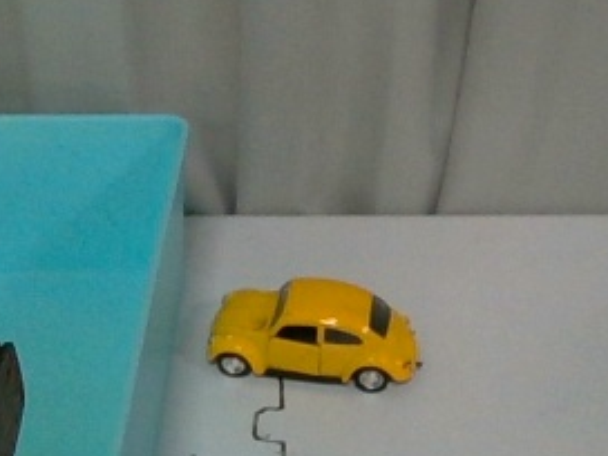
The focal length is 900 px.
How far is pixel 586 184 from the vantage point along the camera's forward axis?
1.844 ft

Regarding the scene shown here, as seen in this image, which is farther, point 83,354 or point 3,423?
point 83,354

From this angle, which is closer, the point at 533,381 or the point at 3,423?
the point at 3,423

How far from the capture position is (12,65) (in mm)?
503

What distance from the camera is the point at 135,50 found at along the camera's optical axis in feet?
1.606

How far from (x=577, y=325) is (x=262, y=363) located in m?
0.176

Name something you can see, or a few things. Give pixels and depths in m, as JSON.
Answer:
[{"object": "blue bin", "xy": [157, 282], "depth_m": 0.364}, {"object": "yellow beetle toy", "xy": [316, 338], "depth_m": 0.438}]

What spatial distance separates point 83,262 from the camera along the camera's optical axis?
51.1 cm

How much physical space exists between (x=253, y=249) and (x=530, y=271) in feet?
0.538

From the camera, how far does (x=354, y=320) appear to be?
0.438 meters

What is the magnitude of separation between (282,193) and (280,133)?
1.82 inches

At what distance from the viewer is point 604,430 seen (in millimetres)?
439

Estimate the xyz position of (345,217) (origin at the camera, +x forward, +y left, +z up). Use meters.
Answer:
(0.568, -0.026, 0.007)

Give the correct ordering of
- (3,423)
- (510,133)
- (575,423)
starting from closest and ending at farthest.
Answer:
1. (3,423)
2. (575,423)
3. (510,133)

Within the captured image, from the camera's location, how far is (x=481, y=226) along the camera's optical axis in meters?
0.565

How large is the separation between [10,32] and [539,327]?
13.22 inches

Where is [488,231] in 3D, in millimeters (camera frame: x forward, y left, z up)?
(561, -115, -2)

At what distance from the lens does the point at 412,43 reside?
1.630 ft
